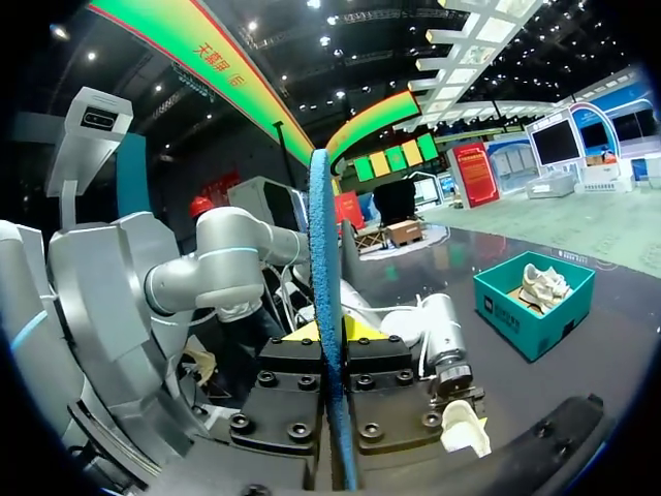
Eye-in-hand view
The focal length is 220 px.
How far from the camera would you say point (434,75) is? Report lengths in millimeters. 5670
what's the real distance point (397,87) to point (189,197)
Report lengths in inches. 327.8
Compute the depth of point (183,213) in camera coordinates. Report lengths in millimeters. 6349
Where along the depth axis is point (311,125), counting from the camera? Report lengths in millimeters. 7522
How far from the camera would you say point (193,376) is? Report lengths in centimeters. 78.1
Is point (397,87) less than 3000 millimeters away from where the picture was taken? Nope
